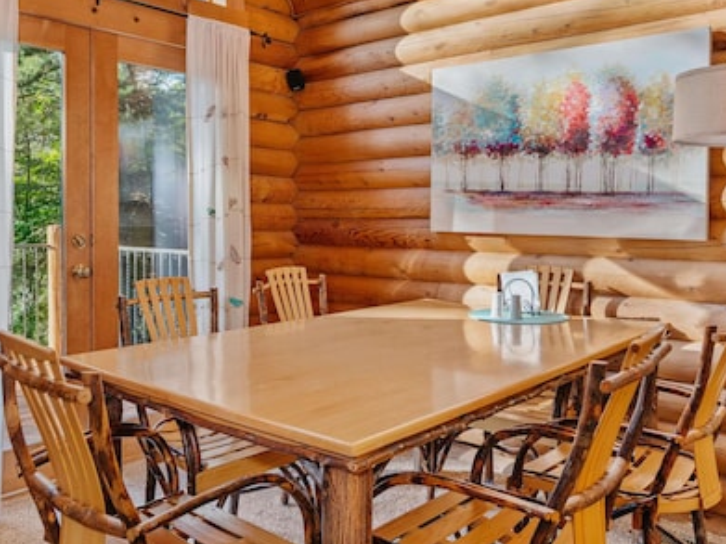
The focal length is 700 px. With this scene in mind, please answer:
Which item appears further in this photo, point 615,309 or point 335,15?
point 335,15

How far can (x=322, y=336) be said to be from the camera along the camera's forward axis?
8.99 ft

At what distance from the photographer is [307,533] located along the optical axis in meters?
1.77

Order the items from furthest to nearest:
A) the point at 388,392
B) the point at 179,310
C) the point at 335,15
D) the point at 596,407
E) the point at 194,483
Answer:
the point at 335,15 > the point at 179,310 > the point at 194,483 > the point at 388,392 > the point at 596,407

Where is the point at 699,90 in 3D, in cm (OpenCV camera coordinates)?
(110, -60, 238)

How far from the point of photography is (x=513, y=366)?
7.34 ft

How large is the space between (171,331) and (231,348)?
27.8 inches

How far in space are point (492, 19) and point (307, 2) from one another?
1.43 m

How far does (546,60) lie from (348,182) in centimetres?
155

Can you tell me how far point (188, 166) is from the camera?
161 inches

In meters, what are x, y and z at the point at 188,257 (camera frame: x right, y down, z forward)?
(-1.06, -0.09, 4.16)

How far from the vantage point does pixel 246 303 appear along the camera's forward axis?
14.2ft

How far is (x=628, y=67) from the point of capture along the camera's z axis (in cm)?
347

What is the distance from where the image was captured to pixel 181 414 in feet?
6.12

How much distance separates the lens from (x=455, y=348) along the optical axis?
2.54 meters

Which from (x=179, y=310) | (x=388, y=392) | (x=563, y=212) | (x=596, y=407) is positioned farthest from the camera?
(x=563, y=212)

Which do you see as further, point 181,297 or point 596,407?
point 181,297

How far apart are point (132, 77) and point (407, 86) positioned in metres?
1.67

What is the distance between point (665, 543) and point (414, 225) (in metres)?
2.13

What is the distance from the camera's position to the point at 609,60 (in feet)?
11.5

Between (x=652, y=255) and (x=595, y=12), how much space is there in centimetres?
125

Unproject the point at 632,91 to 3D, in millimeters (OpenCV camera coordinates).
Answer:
(1297, -878, 3467)

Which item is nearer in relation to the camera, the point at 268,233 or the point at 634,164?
the point at 634,164
